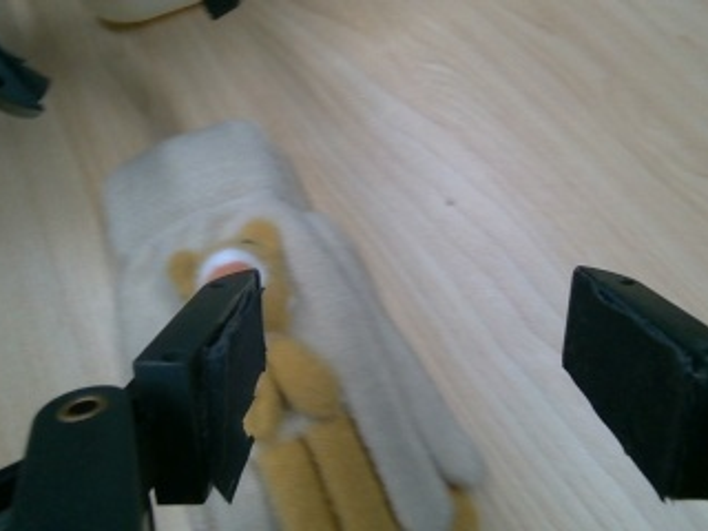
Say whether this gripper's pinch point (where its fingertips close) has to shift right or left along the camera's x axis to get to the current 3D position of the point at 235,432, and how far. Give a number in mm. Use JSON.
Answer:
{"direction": "left", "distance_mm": 33}

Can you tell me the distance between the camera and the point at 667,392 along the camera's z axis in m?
0.069

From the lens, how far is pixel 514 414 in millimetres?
188

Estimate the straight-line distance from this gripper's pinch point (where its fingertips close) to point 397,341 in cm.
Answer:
8.0

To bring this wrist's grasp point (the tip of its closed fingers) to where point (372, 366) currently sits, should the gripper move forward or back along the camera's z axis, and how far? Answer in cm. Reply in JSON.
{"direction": "forward", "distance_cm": 5.7}

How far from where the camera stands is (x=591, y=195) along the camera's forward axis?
0.230 m

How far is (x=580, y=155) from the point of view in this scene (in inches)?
9.48

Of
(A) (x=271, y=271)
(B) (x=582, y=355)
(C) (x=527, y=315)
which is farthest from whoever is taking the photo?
(C) (x=527, y=315)

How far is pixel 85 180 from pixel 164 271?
4.19 inches

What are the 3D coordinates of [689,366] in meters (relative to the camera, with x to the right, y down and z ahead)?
(0.047, 0.014, 0.065)

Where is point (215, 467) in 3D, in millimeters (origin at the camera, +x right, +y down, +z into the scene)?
(-21, 31, 74)

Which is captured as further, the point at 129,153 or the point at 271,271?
the point at 129,153

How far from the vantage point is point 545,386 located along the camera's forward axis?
19.2 centimetres

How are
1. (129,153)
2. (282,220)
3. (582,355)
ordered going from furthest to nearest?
(129,153) → (282,220) → (582,355)

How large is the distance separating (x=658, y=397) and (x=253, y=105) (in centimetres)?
24.4

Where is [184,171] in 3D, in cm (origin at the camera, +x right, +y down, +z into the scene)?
(-6.8, -3.8, 19.6)

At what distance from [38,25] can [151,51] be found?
0.078 metres

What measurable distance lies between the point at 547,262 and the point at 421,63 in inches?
5.41

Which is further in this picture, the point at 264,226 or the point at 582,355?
the point at 264,226

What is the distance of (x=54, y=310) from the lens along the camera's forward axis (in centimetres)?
21.6

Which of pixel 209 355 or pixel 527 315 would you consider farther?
pixel 527 315

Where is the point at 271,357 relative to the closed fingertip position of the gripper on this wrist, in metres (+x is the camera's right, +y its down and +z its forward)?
(-0.040, 0.023, 0.045)

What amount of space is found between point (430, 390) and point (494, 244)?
0.076 metres

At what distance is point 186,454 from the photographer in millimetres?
69

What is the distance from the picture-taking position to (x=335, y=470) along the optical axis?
15.5 centimetres

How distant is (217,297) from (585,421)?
0.162 metres

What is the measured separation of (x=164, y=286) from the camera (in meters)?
0.178
